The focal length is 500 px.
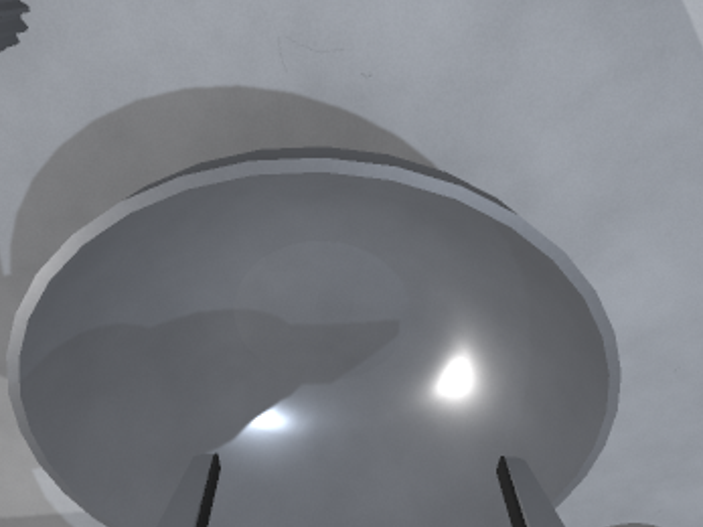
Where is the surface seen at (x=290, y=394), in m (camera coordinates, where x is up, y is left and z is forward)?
(-0.055, 0.026, 0.209)

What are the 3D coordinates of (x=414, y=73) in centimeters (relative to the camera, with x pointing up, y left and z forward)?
(5.6, -1.9, 14.8)

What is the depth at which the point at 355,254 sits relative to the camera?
17.5 cm

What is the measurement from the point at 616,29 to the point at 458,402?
0.14 meters

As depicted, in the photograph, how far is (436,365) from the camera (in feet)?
0.65

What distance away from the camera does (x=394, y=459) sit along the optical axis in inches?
8.10

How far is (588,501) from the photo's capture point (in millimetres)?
263

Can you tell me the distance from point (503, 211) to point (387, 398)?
12.4cm

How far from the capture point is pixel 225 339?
193mm

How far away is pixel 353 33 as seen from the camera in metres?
0.14

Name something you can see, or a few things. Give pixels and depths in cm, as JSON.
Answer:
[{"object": "bowl", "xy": [315, 363], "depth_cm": 20.3}]

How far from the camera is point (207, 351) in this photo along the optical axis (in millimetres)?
194

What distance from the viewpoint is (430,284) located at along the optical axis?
181 millimetres
